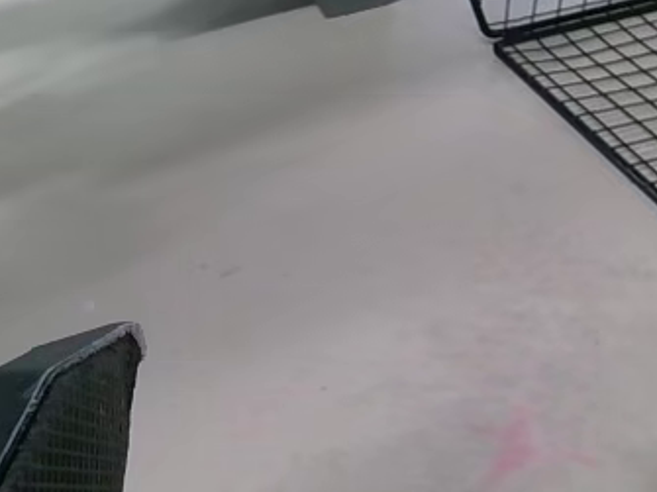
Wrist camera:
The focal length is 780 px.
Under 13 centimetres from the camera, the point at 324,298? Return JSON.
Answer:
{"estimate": false}
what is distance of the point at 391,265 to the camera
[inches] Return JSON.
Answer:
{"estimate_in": 9.1}
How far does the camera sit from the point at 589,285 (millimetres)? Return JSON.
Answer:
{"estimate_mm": 212}
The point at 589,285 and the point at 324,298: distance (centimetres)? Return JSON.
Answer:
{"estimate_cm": 7.4}
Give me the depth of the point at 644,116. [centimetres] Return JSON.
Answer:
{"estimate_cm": 28.3}
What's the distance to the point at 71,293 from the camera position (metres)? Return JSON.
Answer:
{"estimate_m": 0.245}
